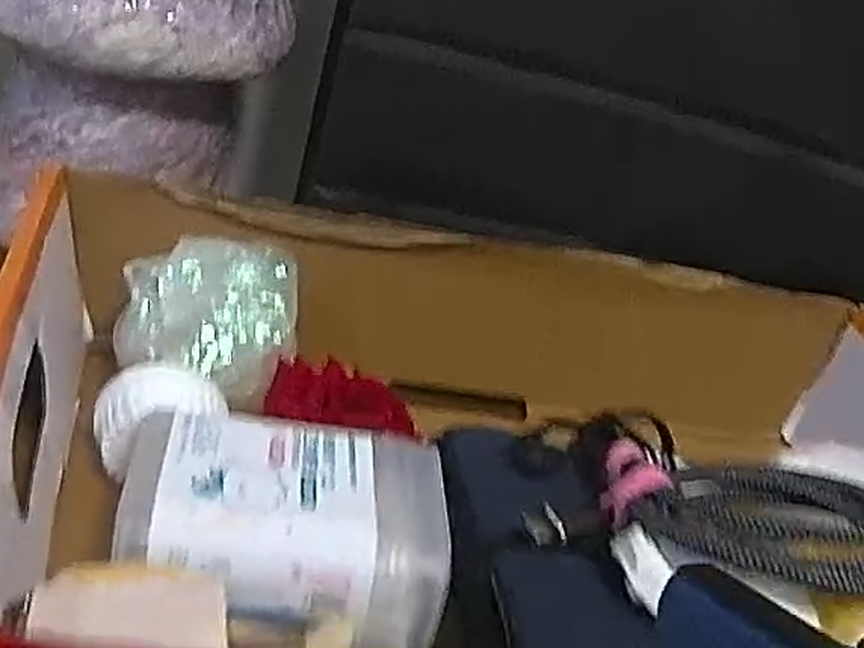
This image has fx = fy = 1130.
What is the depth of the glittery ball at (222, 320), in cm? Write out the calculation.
Real span ≈ 5.6 cm
Edge pixels: (122, 303), (294, 333)
Span in pixels = √((294 - 122)² + (333 - 303)²) = 175 px
Depth = focal length × real span / span in pixels = 1130 × 5.6 / 175 = 36.2 cm
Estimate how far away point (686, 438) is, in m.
0.445
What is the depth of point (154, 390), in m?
0.324
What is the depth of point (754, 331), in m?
0.430
